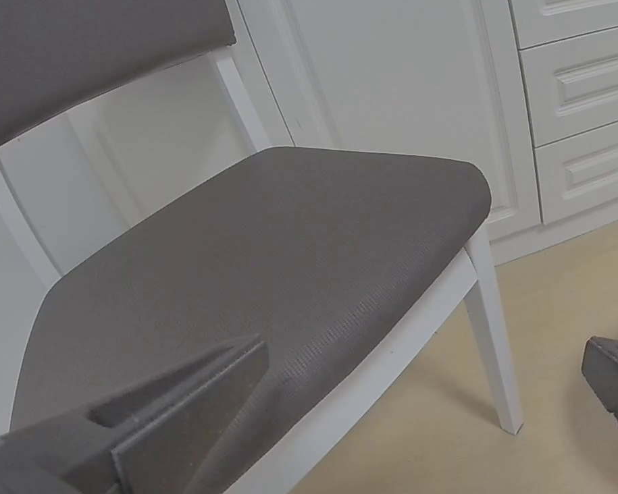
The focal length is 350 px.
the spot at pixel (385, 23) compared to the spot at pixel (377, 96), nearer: The spot at pixel (385, 23)
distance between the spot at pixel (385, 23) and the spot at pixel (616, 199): 24.3 inches
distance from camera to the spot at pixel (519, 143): 20.2 inches
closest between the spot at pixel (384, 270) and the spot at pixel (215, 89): The spot at pixel (384, 270)
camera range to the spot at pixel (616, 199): 21.9 inches
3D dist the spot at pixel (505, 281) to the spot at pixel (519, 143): 11.9 inches
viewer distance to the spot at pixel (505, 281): 26.1 inches
